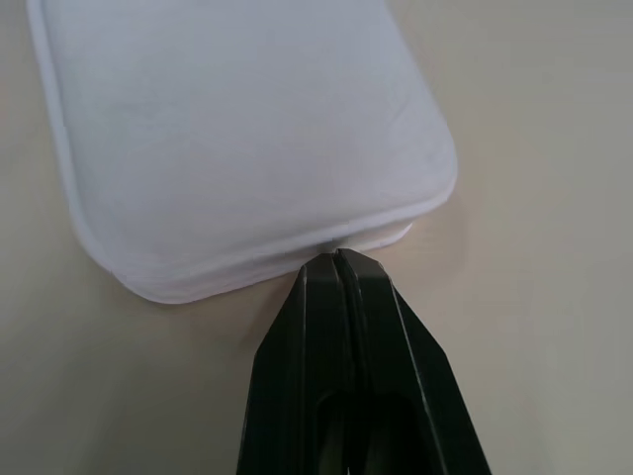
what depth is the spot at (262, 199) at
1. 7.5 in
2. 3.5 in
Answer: 2. 3.5 in
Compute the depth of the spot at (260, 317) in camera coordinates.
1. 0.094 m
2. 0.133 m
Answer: 1. 0.094 m
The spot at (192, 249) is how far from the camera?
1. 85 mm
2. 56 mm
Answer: 1. 85 mm
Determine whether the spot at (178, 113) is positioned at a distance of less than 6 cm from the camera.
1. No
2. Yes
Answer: 1. No
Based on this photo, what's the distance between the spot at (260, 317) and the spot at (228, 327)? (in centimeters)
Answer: 0.8 cm
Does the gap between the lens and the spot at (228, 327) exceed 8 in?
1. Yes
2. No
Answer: 2. No
